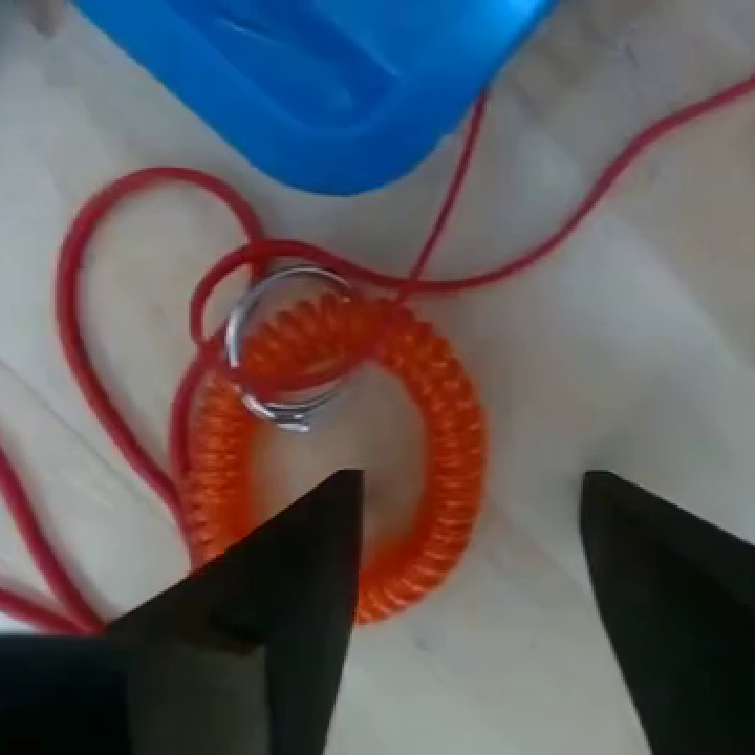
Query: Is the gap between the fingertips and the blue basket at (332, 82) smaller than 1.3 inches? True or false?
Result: false
